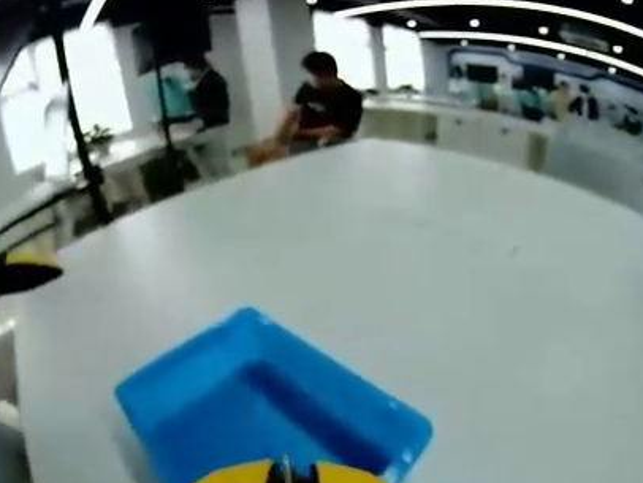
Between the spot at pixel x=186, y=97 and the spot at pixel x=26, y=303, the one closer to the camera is the spot at pixel x=26, y=303.
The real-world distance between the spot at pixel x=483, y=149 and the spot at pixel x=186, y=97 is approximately 206.6 cm.
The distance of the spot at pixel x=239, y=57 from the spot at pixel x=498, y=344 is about 437.1 cm.
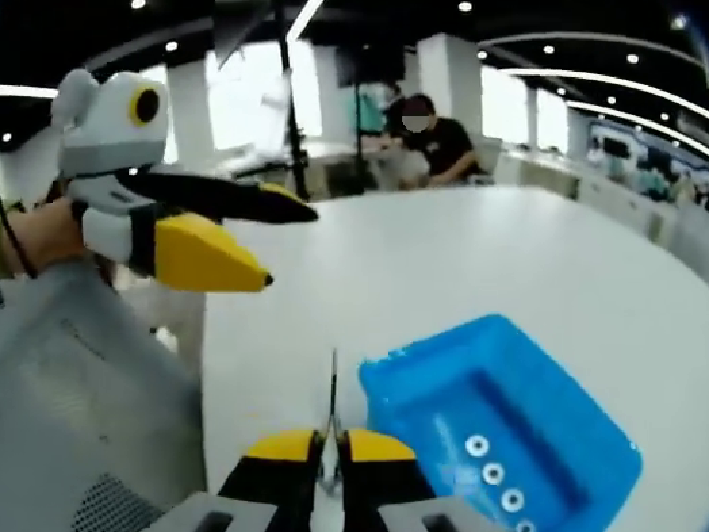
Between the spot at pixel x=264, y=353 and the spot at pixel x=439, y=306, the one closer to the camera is the spot at pixel x=264, y=353.
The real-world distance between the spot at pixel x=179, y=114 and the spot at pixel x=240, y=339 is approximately 398.4 cm.
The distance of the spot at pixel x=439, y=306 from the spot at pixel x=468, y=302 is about 3.8 cm.
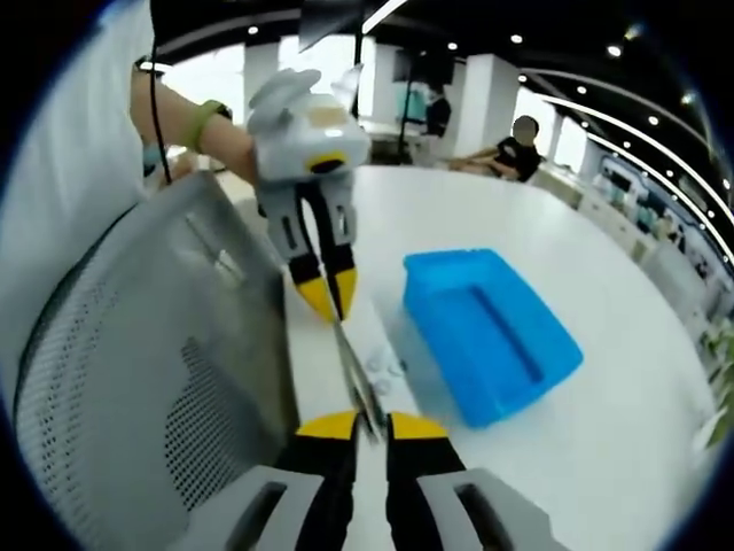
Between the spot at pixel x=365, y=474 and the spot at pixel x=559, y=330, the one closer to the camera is the spot at pixel x=365, y=474.
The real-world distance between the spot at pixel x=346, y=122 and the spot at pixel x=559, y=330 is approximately 24.7 cm.
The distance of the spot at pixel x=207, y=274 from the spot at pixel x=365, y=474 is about 19.5 cm.
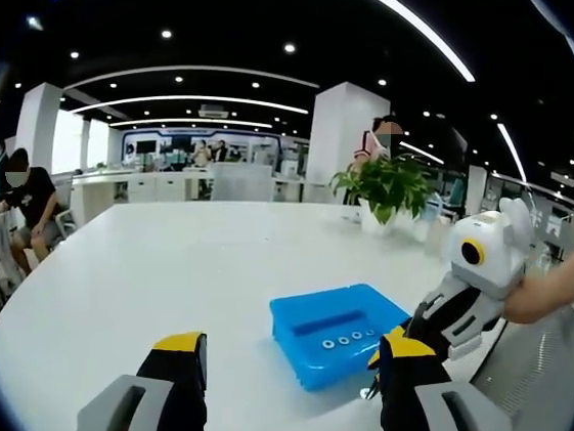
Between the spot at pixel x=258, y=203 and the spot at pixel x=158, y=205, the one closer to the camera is the spot at pixel x=158, y=205.
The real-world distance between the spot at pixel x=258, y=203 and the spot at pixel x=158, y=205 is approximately 52.4 cm.
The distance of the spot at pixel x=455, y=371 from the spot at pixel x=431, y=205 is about 67.8 cm.
